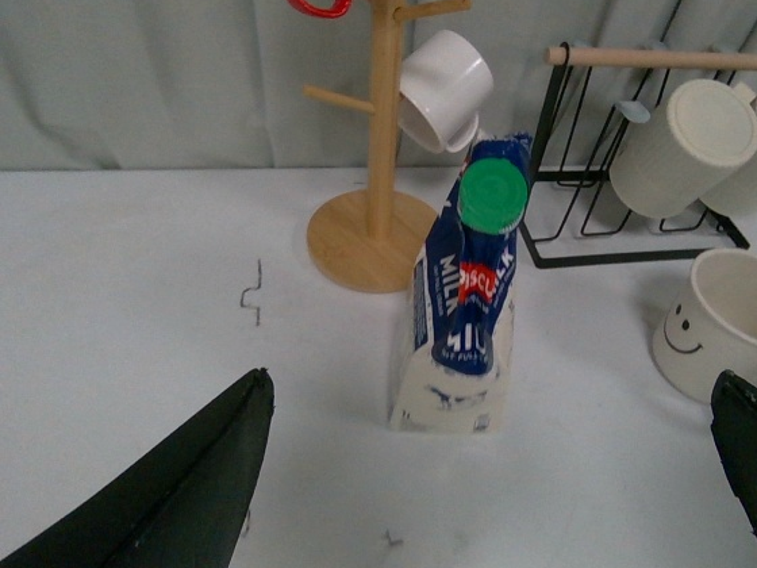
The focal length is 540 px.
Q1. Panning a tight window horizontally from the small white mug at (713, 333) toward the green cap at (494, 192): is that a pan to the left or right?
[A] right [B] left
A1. [B]

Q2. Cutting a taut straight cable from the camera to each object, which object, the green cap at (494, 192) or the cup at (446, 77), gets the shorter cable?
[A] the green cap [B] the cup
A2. [A]

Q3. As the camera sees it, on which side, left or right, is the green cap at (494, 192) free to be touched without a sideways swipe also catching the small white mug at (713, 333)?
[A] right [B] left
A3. [B]

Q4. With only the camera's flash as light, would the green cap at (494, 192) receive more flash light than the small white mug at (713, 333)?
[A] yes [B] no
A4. [A]

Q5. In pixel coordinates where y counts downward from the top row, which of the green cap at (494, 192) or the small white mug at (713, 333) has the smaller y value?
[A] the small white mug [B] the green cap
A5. [B]

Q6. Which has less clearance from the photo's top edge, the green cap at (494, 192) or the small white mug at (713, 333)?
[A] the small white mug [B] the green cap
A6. [B]

